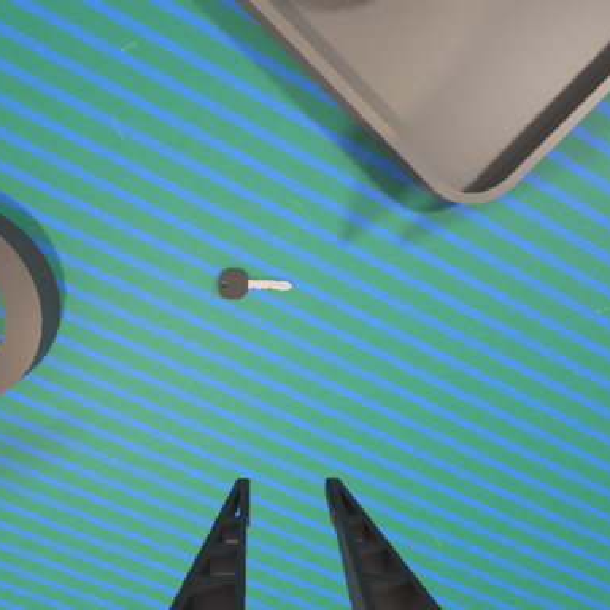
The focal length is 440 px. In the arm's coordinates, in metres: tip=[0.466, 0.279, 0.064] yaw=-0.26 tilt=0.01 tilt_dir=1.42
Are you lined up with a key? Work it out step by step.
Key: at (242, 283)
Going straight down, the gripper lands at: (271, 339)
Gap right in the picture ≈ -0.018 m
Gap up in the picture ≈ 0.036 m
Picture right, in the arm's axes = (cos(yaw), sin(yaw)) = (cos(-0.26), sin(-0.26)) = (0.966, -0.257)
Picture up, in the arm's axes = (-sin(yaw), cos(yaw)) = (0.257, 0.966)
Move = gap right × picture right + gap up × picture up = -0.018 × (0.966, -0.257) + 0.036 × (0.257, 0.966) = (-0.008, 0.039) m
New position = tip + move = (0.466, 0.279) + (-0.008, 0.039) = (0.458, 0.318) m
Length of the move = √((-0.008)² + 0.039²) = 0.040 m
Lined up (within 0.02 m)? 0.040 ≥ 0.02, so no
